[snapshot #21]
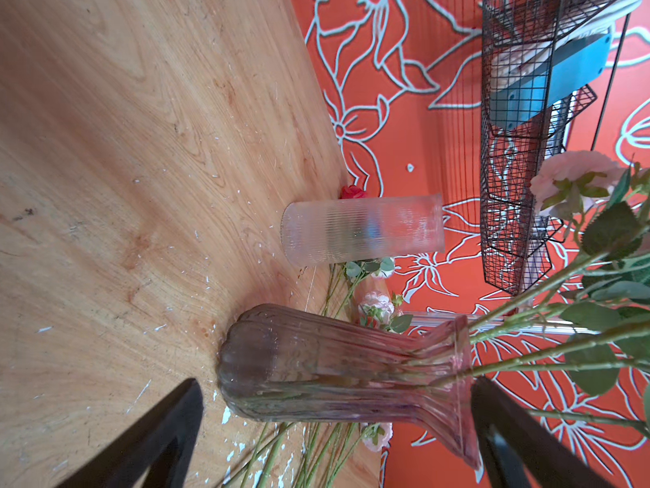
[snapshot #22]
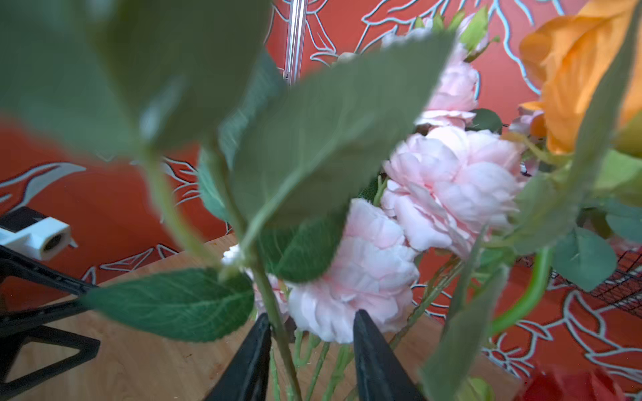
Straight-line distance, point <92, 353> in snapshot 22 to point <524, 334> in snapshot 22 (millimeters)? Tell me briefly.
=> 709 mm or so.
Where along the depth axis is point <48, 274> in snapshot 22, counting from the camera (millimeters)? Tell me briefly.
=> About 178 mm.
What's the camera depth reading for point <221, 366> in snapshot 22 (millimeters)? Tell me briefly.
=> Point <221, 366> in snapshot 22 sits about 393 mm away.
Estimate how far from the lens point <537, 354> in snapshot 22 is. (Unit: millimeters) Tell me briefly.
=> Its depth is about 450 mm.
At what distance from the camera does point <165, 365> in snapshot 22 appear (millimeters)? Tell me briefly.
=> Roughly 381 mm from the viewpoint.
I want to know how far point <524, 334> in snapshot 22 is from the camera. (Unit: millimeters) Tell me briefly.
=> Around 460 mm.
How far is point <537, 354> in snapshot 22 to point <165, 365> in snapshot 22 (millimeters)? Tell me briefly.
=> About 705 mm.
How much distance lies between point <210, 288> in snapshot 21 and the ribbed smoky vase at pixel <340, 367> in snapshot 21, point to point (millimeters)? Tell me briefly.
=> approx 135 mm
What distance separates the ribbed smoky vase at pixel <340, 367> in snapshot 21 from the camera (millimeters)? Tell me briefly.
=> Somewhere near 226 mm.
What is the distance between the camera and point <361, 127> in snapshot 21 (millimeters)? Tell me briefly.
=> Point <361, 127> in snapshot 21 sits about 566 mm away.
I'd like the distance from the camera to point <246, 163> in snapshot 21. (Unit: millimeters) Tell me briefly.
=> 313 mm, roughly.
